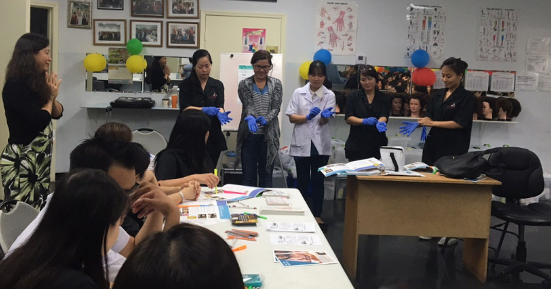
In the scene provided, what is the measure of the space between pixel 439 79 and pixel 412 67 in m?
0.35

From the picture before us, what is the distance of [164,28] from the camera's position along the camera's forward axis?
21.1ft

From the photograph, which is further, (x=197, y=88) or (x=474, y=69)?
(x=474, y=69)

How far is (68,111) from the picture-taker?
21.2ft

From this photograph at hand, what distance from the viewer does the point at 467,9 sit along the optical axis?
6.75 meters

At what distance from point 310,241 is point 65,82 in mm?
4851

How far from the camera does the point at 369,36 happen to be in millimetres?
6651

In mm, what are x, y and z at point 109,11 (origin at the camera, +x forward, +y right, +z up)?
(6369, -1876, 1504)

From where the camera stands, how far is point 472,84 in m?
6.83

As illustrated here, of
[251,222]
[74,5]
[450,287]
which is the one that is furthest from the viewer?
[74,5]

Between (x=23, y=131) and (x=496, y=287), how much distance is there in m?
3.23

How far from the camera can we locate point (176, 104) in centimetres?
640

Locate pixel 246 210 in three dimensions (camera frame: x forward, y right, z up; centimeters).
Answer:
(288, -15, -34)

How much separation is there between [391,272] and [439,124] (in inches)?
50.4

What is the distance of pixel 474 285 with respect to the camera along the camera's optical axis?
3.82 meters

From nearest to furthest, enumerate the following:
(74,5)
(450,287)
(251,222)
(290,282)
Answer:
(290,282), (251,222), (450,287), (74,5)

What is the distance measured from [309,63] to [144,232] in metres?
4.52

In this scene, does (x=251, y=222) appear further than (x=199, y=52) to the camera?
No

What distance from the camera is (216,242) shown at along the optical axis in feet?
3.09

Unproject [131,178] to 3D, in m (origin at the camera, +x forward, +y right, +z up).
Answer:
(2.38, -0.61, -0.14)

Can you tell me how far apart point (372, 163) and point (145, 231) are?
6.53 feet

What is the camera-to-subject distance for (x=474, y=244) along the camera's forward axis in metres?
4.02

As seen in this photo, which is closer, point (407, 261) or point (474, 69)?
point (407, 261)
